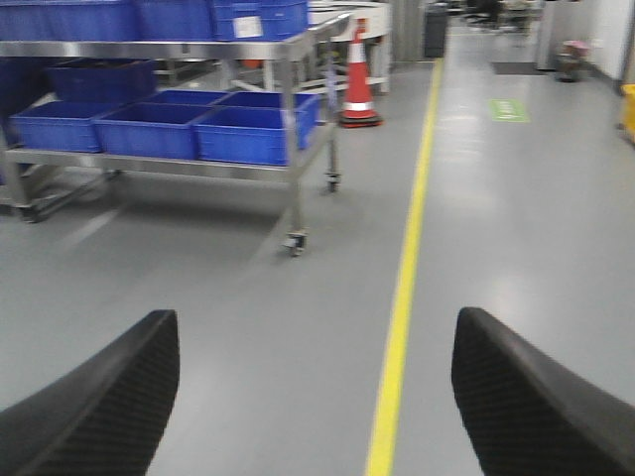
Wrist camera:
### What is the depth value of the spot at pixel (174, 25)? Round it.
186 cm

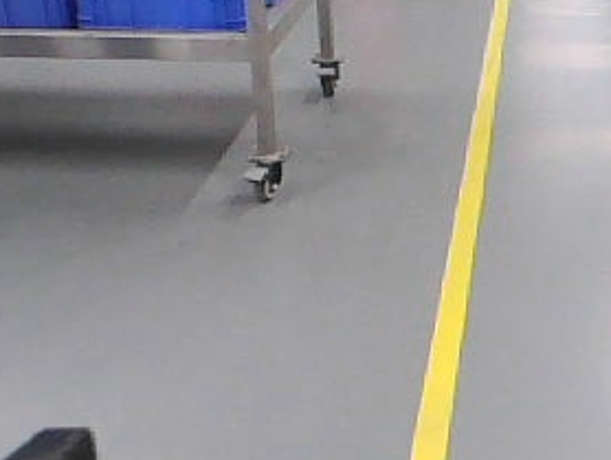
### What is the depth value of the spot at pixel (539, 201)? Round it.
253 cm

